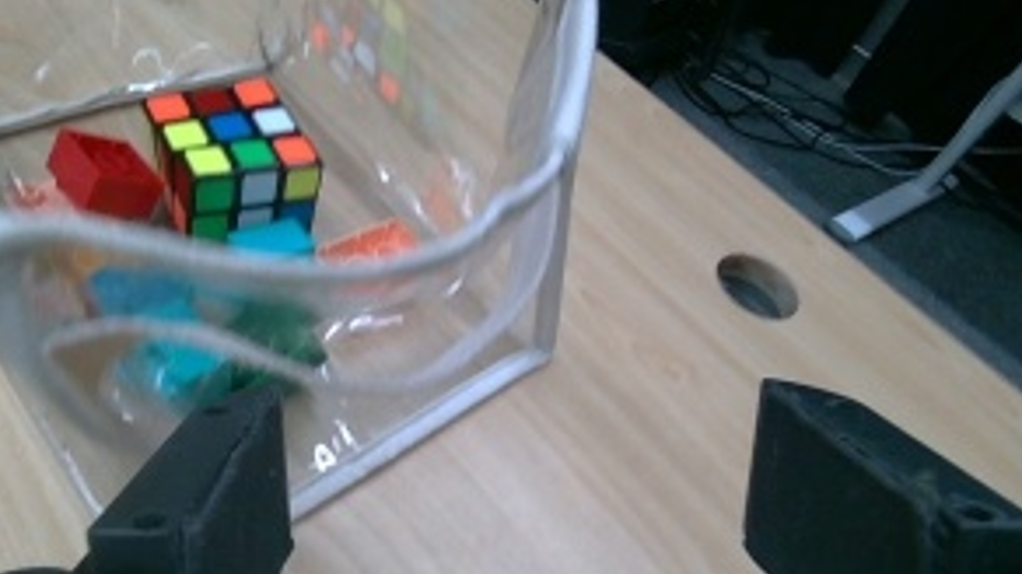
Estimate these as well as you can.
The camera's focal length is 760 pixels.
[request] To grasp the puzzle cube located at (236, 152), what opening width is needed? In cm, please. A rough figure will do.
[reply] 6 centimetres
[request] What depth does the camera see the puzzle cube located at (236, 152) at? In cm, please. A rough figure will do.
[reply] 30 centimetres
